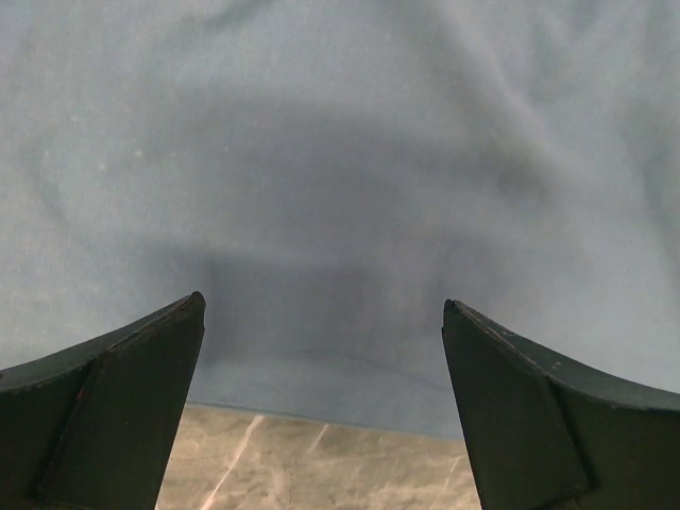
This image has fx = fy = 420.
distance camera the point at (334, 266)
(A) 169 millimeters
(B) 286 millimeters
(C) 483 millimeters
(A)
Does the point at (82, 224) appear closer to the camera than the point at (261, 337) in this picture?
(A) No
(B) Yes
(B)
please estimate depth for the point at (169, 94)
(A) 142 millimeters
(B) 259 millimeters
(A)
How far away from the viewer does the point at (148, 455) sit?
(A) 108 millimeters
(B) 184 millimeters
(C) 315 millimeters
(D) 63 millimeters
(A)
How much distance separates the camera from the point at (269, 275)?
(A) 166 millimeters
(B) 390 millimeters
(C) 254 millimeters
(D) 598 millimeters
(A)
distance camera the point at (618, 67)
(A) 165 millimeters
(B) 80 millimeters
(A)
